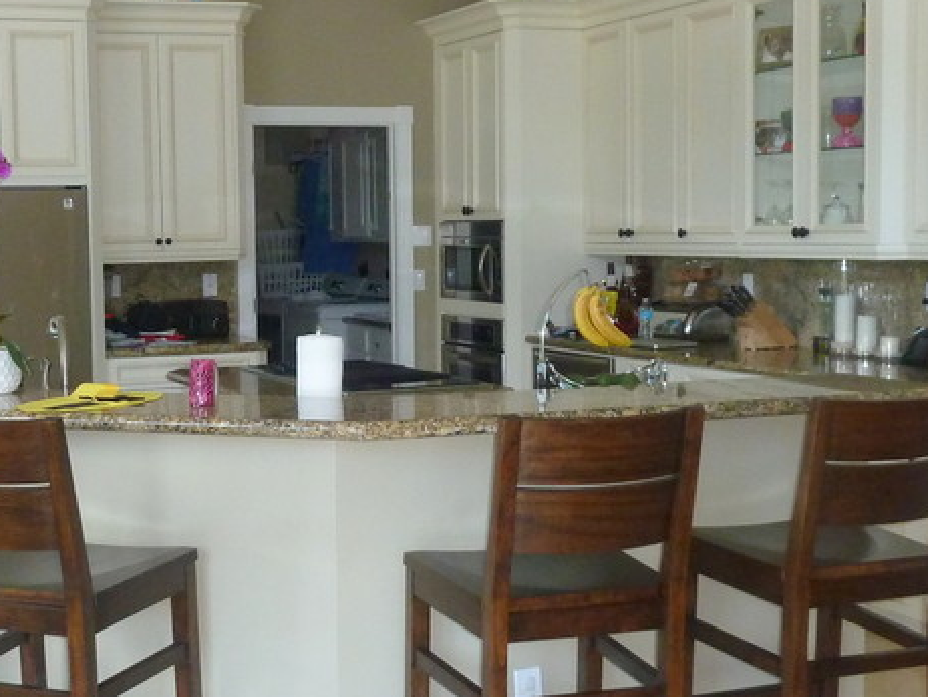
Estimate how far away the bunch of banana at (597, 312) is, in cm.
512.5
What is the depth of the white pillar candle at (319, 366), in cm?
336.1
